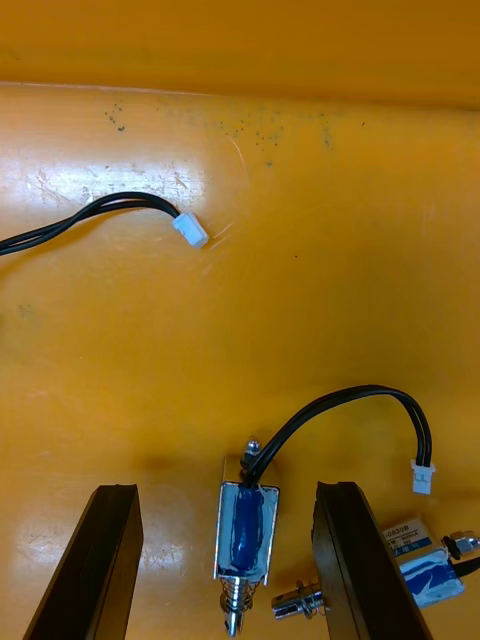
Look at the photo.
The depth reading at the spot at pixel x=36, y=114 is 9.8 centimetres.
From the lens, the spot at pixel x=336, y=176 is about 10.0 centimetres away.
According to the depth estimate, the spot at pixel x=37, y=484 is 11.7 centimetres from the camera.
